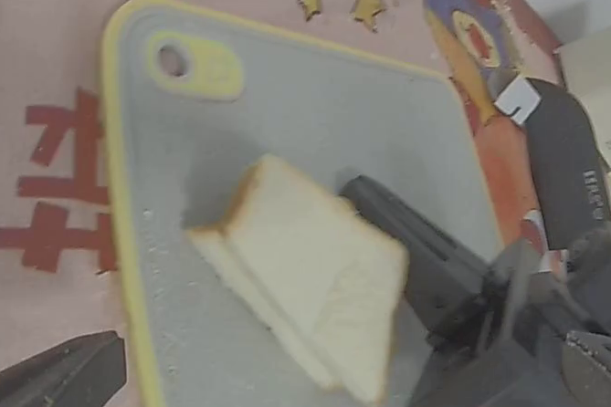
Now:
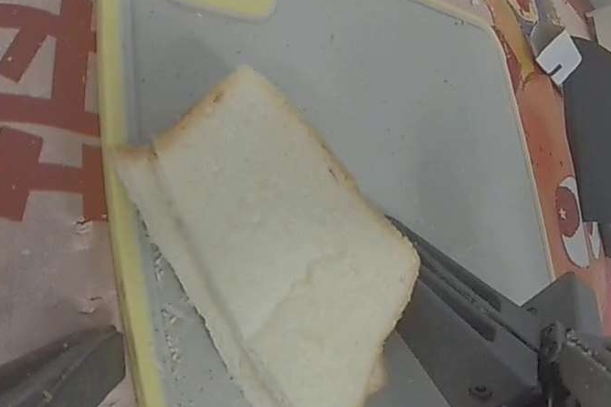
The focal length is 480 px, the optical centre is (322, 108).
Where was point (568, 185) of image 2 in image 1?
[532, 218]
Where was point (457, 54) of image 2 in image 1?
[413, 109]
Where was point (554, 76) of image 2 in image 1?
[515, 116]
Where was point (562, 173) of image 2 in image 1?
[525, 207]
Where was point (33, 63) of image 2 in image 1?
[58, 151]
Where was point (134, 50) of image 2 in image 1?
[134, 135]
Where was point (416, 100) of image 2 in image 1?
[374, 155]
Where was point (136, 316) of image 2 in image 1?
[141, 342]
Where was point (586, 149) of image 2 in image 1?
[547, 183]
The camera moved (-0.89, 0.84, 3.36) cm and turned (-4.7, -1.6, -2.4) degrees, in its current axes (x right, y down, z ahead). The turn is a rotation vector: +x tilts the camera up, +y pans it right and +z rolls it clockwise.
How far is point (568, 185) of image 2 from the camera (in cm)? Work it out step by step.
In image 1: (532, 218)
Lens distortion: too large to triangulate
Depth ≈ 34.2 cm
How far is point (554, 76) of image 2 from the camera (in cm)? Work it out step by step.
In image 1: (515, 116)
Lens distortion: too large to triangulate
Depth ≈ 37.3 cm
